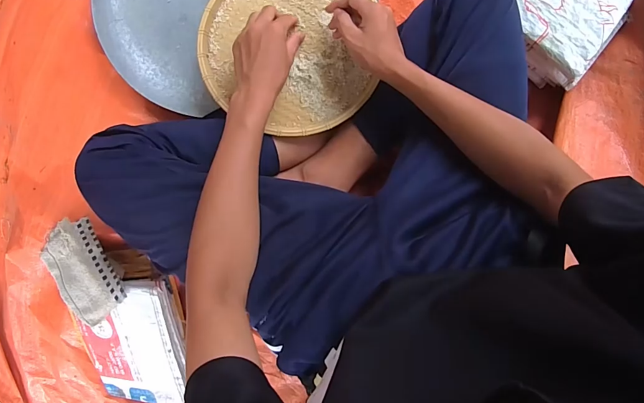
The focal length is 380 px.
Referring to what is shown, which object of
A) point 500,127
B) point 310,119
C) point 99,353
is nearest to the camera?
point 500,127

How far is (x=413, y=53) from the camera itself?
50.0 centimetres

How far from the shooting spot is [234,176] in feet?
1.355

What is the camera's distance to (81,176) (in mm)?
443

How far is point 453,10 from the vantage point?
0.445 metres

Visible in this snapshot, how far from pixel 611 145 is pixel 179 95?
2.421 feet

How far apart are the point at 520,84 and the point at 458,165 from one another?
0.153 metres

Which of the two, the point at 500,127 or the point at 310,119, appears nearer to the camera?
the point at 500,127

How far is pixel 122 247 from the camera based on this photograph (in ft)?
1.975

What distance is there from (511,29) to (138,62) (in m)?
0.582

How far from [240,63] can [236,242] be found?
223 mm

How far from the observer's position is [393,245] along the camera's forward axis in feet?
1.260

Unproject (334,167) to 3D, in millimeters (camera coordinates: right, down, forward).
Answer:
(17, -49, 550)

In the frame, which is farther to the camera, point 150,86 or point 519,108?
point 150,86

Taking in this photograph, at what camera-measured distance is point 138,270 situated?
24.17 inches

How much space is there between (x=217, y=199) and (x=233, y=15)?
285 millimetres

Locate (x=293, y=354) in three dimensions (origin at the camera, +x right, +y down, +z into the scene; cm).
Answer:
(-3.4, 17.4, 40.8)

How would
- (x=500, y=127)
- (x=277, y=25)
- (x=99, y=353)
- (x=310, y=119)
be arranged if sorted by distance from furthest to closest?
(x=99, y=353) → (x=310, y=119) → (x=277, y=25) → (x=500, y=127)

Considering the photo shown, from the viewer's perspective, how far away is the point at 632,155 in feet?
1.625

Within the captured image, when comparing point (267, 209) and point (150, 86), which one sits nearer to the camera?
point (267, 209)

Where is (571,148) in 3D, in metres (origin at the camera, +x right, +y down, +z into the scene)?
(0.411, -0.077, 0.532)

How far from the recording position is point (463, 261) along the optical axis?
37.0 centimetres

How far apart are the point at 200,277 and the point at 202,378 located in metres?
0.116
